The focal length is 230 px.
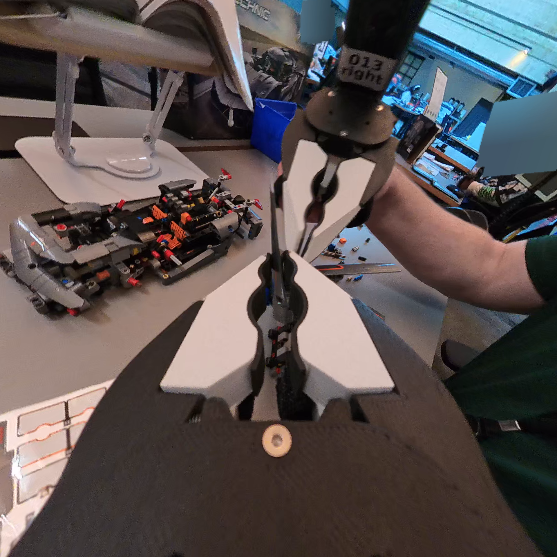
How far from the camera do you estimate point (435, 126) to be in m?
1.580

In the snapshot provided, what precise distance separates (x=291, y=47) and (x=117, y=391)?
0.777 meters

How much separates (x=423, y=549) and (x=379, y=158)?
0.207 metres

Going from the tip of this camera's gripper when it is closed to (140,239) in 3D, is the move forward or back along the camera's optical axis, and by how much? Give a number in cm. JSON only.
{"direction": "forward", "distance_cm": 9.0}

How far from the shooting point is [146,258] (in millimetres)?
249

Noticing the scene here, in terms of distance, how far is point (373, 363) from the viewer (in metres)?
0.069

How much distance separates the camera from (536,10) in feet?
13.439

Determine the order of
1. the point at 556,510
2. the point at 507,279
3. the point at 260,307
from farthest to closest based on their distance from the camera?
the point at 507,279, the point at 556,510, the point at 260,307

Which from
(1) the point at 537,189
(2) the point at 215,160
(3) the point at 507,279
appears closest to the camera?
(3) the point at 507,279

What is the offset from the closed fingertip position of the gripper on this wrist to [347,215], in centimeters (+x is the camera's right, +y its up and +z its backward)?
(5.0, 3.0, -1.7)

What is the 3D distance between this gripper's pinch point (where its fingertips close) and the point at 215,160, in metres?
0.442

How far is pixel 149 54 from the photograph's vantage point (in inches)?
10.31

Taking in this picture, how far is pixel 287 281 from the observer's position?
5.23 inches

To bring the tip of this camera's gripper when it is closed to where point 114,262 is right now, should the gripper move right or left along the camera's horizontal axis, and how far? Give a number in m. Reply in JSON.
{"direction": "left", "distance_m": 0.151}

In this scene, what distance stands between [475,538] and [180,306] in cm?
25.6

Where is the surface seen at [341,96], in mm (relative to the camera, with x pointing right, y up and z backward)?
(52, 151, -194)

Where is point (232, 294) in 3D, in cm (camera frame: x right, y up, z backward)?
(-1.9, -0.7, -9.8)

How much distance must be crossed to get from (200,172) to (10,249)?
0.304m

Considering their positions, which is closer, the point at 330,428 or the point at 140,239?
the point at 330,428

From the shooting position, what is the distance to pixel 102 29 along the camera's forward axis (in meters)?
0.208

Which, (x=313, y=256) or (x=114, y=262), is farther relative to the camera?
(x=114, y=262)

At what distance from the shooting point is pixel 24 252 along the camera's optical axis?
201 millimetres

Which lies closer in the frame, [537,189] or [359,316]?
[359,316]

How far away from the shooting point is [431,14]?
480.9 cm

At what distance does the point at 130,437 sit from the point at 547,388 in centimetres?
36.1

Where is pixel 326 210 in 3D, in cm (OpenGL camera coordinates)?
(3.5, 4.9, -16.8)

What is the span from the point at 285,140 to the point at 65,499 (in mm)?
210
